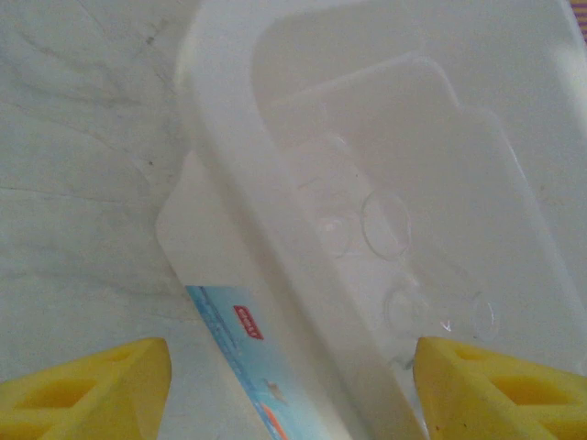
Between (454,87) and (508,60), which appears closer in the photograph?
(508,60)

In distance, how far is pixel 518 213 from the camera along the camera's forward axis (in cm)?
20.9

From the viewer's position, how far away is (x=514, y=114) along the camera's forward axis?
0.194 metres

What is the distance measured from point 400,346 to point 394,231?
9.3 centimetres

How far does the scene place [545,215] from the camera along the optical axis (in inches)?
7.85

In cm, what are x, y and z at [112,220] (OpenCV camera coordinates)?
(-10.4, 0.0, 21.2)

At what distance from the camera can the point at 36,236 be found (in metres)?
0.191

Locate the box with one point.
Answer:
(230, 183)

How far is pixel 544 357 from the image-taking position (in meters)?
0.227

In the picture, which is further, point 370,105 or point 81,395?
point 370,105

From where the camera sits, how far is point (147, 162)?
229 millimetres

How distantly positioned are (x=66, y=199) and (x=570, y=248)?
28.2cm

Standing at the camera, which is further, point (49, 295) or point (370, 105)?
point (370, 105)

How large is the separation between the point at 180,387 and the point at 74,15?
23.9cm

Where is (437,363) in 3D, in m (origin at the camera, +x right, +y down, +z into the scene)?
(0.033, 0.031, 0.079)

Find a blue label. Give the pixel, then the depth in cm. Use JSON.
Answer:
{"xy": [230, 321], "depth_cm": 17.4}

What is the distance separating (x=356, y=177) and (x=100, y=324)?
205 mm

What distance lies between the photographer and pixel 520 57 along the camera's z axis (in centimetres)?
18.4

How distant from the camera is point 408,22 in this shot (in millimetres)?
211
